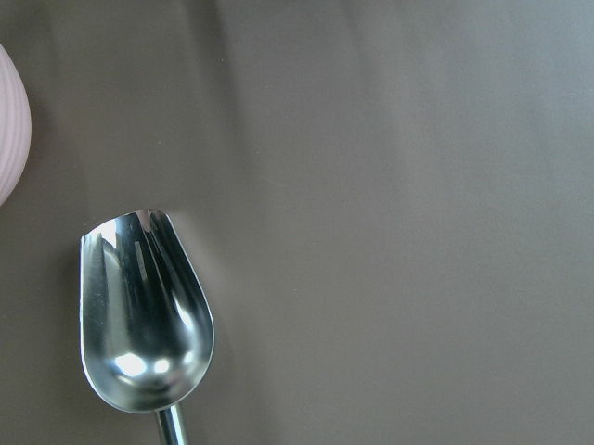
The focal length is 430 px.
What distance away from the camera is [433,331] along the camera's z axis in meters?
0.342

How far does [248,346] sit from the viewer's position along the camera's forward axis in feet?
1.126

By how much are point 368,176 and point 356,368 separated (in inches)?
6.05

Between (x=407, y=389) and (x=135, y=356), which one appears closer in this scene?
(x=135, y=356)

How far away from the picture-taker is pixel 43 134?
1.143 ft

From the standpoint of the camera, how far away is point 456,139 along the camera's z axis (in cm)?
34.5

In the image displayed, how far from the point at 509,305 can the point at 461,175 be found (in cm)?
11.0

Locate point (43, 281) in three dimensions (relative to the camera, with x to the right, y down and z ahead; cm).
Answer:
(-20.6, 4.9, 34.6)

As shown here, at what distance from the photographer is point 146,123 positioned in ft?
1.141

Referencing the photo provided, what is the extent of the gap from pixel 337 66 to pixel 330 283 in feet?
0.575

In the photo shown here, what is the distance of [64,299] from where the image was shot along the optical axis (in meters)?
0.346

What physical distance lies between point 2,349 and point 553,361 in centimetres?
44.3

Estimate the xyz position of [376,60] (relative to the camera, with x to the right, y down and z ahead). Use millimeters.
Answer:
(63, -130, 347)

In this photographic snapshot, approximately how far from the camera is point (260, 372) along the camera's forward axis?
343mm

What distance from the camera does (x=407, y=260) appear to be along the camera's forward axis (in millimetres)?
343

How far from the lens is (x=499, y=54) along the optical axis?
1.133 feet

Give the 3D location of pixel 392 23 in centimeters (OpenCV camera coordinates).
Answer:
(7.6, -16.0, 34.7)

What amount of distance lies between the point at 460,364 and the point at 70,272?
1.056ft

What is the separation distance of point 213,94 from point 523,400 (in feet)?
1.146

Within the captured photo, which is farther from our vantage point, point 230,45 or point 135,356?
point 230,45

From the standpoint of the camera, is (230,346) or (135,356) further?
(230,346)
